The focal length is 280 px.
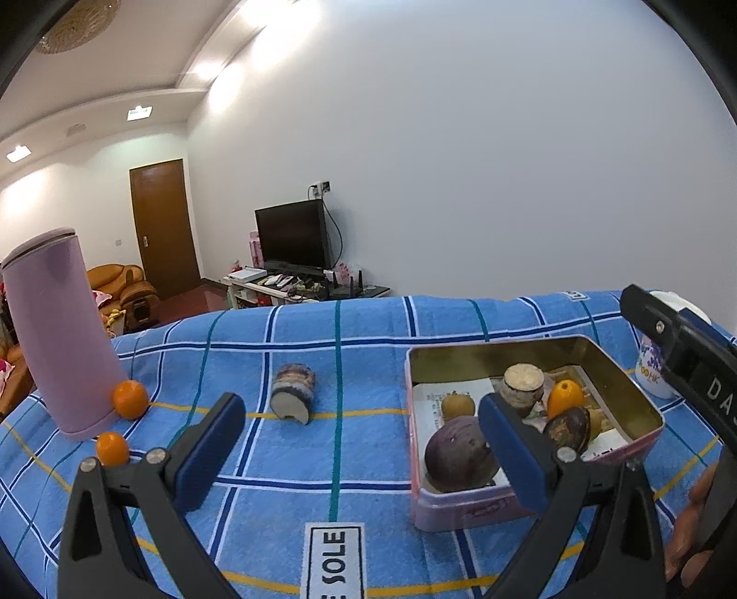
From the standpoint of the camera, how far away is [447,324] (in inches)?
11.33

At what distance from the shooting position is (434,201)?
49.12 inches

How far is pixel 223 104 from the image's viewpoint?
219.6 centimetres

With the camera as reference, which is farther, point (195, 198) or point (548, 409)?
point (195, 198)

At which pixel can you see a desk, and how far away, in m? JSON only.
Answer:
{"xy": [369, 322], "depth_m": 0.298}

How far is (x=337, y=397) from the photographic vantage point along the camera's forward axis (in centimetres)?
26.2

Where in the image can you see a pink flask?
(60, 331)

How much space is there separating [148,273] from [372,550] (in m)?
4.515

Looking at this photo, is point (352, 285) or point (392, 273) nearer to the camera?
point (352, 285)

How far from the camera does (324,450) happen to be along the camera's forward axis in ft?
0.669

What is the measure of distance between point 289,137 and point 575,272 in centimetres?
198.7

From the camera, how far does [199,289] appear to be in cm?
384.9

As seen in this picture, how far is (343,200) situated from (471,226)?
0.810 meters

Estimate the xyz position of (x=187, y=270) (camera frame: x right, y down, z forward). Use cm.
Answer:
(-268.6, -69.7, 375.4)

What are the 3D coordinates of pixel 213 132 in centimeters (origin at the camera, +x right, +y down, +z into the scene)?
(-173.1, -217.6, 248.4)

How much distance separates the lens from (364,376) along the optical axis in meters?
0.275

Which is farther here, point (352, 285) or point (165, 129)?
point (165, 129)

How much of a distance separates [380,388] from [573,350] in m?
0.213

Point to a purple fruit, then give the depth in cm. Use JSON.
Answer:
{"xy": [456, 454], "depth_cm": 14.2}

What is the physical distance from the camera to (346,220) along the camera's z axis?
5.425ft
